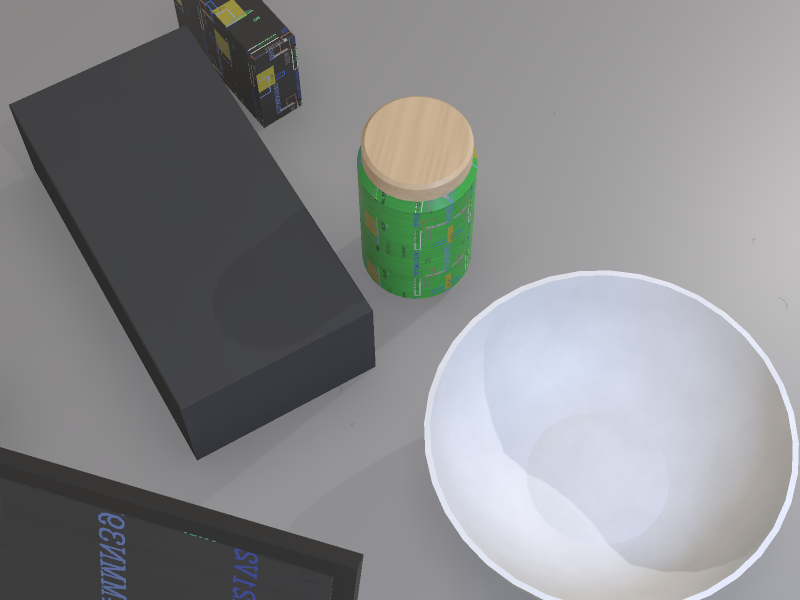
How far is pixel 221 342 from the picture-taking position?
77.4 centimetres

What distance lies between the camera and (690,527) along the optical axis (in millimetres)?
786

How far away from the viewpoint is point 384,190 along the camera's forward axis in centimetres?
77.0

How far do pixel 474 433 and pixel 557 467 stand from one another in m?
0.05

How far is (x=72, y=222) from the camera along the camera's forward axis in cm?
82.6

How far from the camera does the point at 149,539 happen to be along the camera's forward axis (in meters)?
0.59

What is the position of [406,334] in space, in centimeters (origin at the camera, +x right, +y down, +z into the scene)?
(0.4, 2.0, 85.2)

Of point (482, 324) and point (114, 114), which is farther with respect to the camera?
point (114, 114)

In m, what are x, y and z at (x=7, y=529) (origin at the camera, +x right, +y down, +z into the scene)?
(-0.161, 0.094, 0.615)

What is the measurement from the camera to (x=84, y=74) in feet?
2.81

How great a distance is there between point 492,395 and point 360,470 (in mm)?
82

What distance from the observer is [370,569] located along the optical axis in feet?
2.58

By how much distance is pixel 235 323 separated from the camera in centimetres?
77.9

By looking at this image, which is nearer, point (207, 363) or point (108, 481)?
point (108, 481)

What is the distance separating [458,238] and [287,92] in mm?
163

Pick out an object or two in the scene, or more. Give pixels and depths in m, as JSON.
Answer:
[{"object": "box", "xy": [247, 53], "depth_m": 0.863}]

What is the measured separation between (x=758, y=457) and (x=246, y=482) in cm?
27.1
